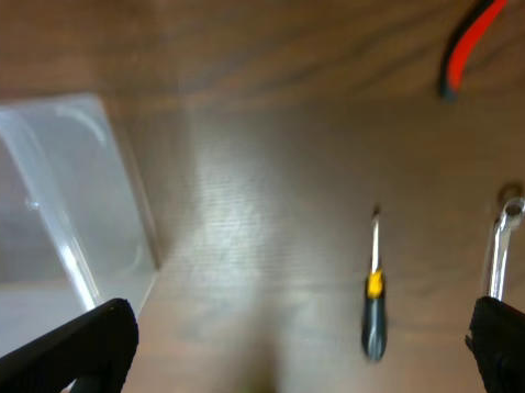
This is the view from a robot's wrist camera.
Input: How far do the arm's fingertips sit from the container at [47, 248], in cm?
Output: Around 31 cm.
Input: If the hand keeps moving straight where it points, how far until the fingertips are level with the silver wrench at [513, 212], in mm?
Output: Around 177 mm.
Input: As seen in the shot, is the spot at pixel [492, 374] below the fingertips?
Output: Yes.
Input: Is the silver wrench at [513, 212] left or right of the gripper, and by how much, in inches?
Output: Right: 7 in.
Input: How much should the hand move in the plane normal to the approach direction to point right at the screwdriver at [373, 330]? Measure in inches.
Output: Right: 3 in, then down: 7 in.
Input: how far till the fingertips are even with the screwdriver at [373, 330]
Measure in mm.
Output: Around 166 mm.
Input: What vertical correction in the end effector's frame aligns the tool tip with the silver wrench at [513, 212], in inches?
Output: Down: 2 in.
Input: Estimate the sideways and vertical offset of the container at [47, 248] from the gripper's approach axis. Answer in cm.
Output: Left: 22 cm, then down: 10 cm.
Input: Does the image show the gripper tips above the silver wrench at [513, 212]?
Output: No.
